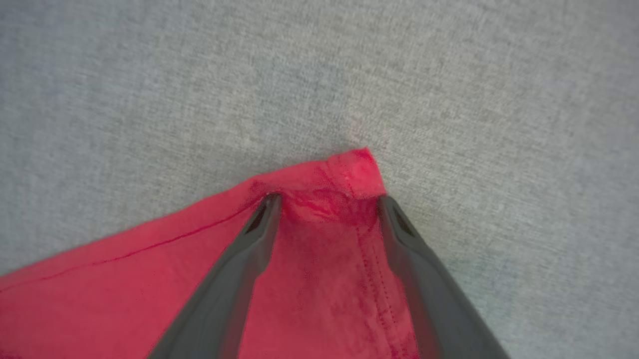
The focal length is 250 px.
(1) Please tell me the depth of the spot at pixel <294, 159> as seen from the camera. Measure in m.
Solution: 0.088 m.
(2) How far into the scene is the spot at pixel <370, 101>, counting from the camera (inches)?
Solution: 3.3 in.
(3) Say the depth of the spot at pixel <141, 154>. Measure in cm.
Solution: 8.9 cm.
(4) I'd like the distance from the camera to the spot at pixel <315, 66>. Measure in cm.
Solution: 8.3 cm.
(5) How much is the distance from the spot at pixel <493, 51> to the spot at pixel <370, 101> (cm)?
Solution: 4.5 cm.
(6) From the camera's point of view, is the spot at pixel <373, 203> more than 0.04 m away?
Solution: Yes.
